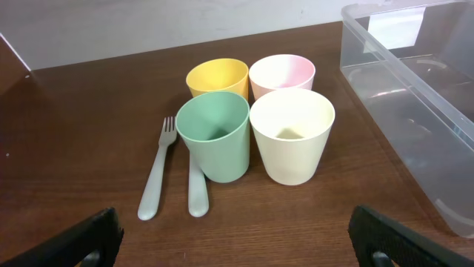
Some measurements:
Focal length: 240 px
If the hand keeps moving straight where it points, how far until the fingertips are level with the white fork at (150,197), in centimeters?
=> 14.2 centimeters.
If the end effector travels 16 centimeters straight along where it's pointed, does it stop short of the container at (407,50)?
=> Yes.
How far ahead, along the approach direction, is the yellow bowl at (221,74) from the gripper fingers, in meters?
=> 0.262 meters.
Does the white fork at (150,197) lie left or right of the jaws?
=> Left.
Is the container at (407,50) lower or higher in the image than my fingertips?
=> Higher.
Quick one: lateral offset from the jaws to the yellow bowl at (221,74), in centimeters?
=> Left: 2.3 centimeters.
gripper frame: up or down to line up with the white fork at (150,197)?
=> Down.
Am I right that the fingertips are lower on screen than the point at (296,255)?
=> No.
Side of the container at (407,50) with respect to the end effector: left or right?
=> Right.
